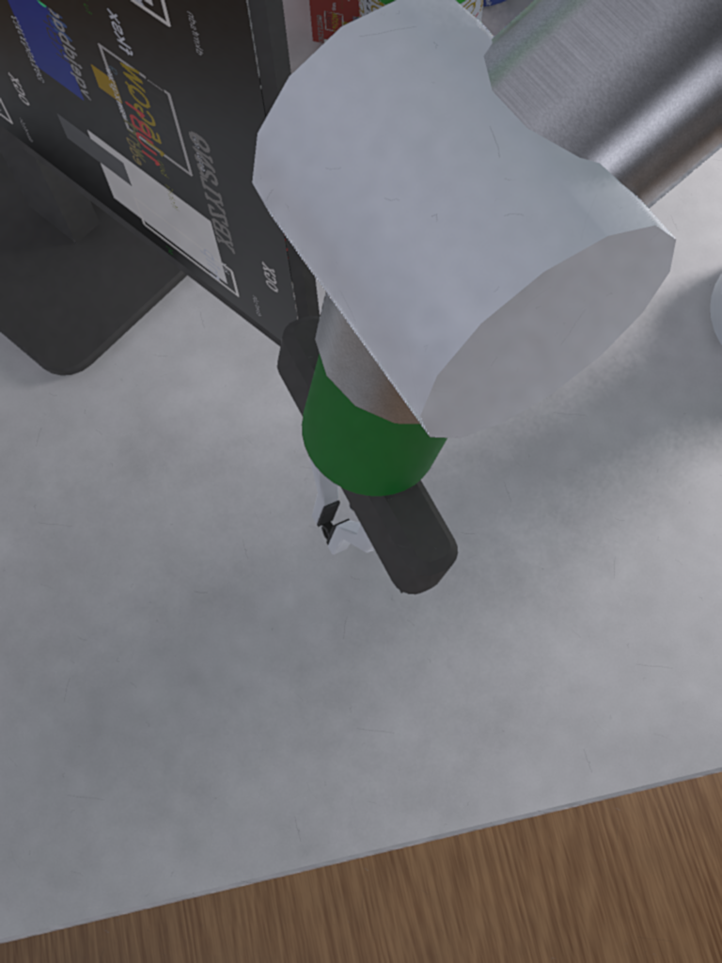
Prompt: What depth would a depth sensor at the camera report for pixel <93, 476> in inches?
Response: 28.3 inches.

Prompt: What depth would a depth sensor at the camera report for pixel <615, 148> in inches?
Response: 11.1 inches.

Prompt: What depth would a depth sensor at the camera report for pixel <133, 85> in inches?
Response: 18.2 inches.

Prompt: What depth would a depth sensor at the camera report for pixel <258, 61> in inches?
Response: 14.6 inches.

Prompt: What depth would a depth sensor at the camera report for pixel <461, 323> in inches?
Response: 10.5 inches.

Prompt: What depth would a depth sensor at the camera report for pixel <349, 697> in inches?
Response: 25.8 inches.

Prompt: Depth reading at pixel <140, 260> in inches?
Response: 30.4 inches.

